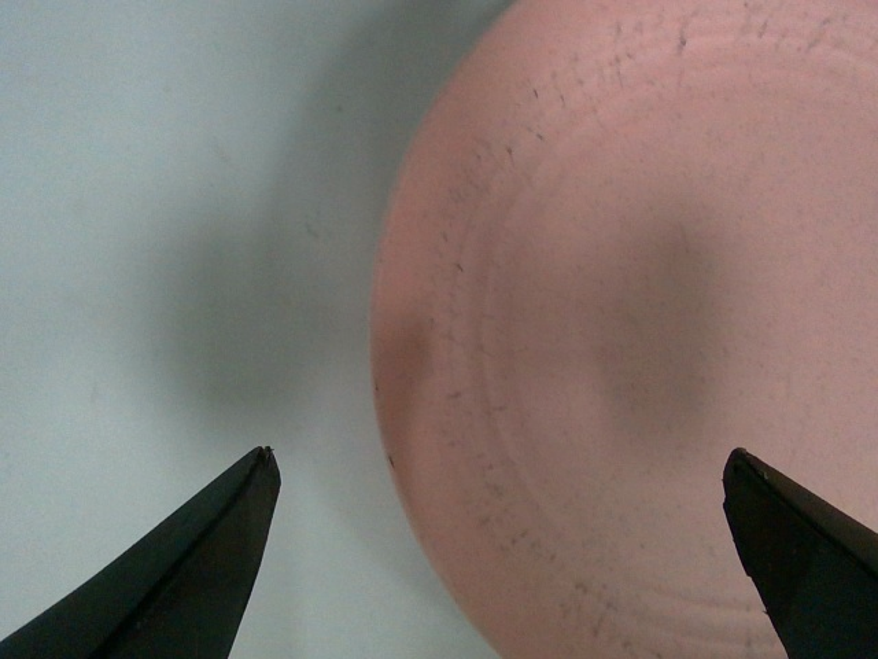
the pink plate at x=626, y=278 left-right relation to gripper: Right
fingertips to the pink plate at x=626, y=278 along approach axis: 7 centimetres
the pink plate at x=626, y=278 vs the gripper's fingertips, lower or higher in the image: Higher
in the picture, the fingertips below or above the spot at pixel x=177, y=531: Above
